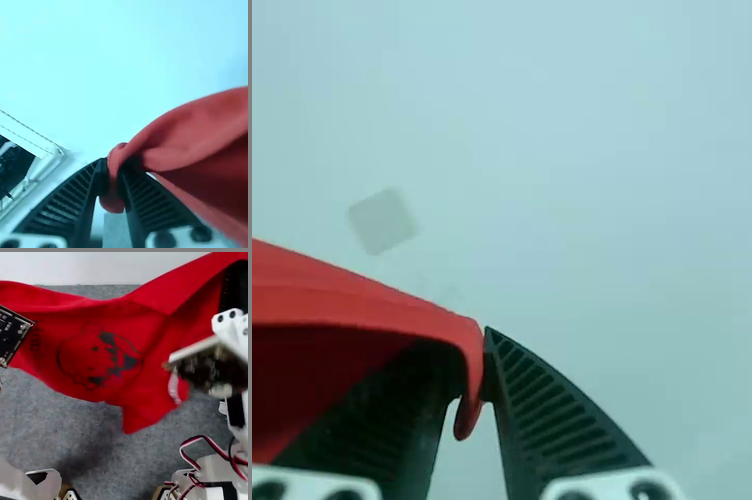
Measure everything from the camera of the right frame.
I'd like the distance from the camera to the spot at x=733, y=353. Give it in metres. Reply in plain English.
I'd estimate 0.502 meters.
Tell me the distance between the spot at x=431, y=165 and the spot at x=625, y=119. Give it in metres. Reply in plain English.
About 0.208 meters.
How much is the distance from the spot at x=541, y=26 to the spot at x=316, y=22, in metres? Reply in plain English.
Just about 0.228 meters.
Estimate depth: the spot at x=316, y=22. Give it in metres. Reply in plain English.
About 0.480 meters.
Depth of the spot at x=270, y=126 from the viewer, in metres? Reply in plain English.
0.482 meters or so.
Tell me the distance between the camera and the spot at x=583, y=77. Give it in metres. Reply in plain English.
I'd say 0.487 meters.
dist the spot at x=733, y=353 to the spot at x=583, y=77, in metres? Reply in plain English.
Estimated: 0.333 meters.
